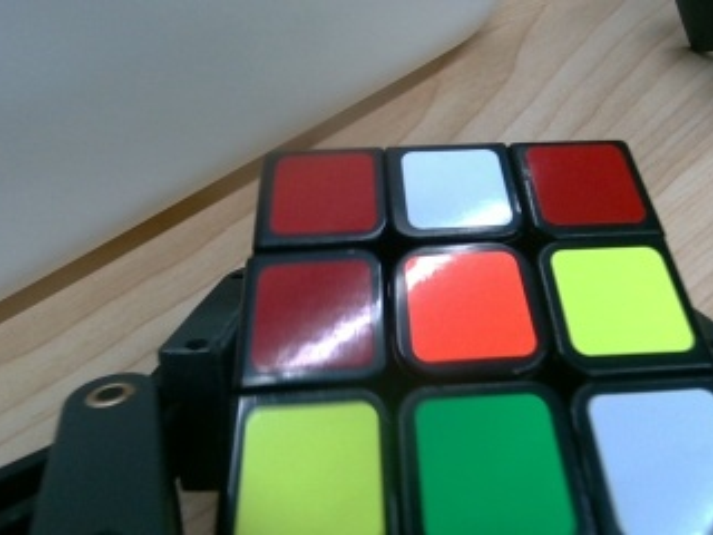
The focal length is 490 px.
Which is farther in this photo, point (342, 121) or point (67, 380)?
point (342, 121)

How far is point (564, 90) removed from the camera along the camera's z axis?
0.16 metres

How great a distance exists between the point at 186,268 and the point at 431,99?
0.311 feet

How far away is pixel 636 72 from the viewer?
16.2 centimetres

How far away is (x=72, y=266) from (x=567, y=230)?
0.13 meters

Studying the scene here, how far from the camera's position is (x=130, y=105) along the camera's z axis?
10.6 centimetres

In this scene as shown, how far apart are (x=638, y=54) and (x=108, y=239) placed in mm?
182

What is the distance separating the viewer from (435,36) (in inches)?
5.99

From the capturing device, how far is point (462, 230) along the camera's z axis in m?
0.07

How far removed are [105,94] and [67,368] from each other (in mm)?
65

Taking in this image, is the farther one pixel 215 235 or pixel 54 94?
pixel 215 235

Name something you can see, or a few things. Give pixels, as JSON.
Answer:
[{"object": "scrambled puzzle cube", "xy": [466, 324]}]

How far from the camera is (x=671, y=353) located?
0.06 m

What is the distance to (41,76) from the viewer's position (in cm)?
9.2

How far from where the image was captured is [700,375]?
0.06 meters

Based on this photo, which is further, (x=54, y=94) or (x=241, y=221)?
(x=241, y=221)

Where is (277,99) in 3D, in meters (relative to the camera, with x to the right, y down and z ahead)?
(-0.021, -0.044, 0.129)

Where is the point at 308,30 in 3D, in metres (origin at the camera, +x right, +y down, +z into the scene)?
(-0.012, -0.058, 0.120)
